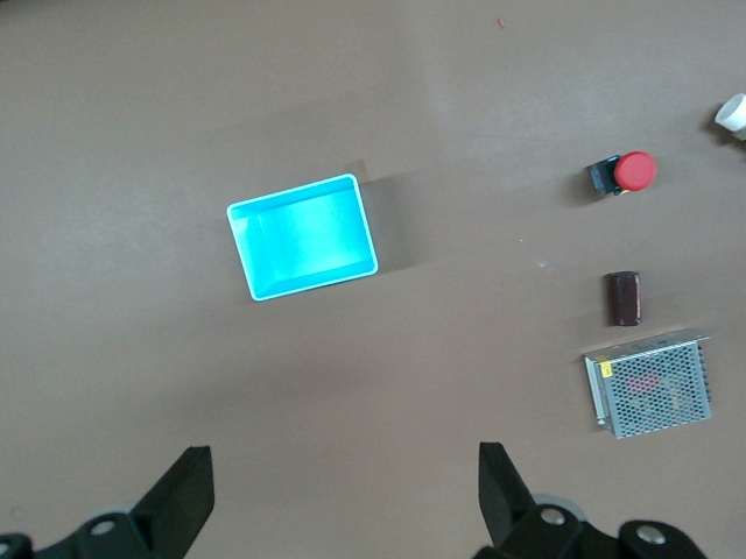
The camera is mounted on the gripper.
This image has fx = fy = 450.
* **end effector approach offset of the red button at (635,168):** 0.295 metres
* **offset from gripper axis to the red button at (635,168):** 0.267 metres to the right and 0.152 metres up
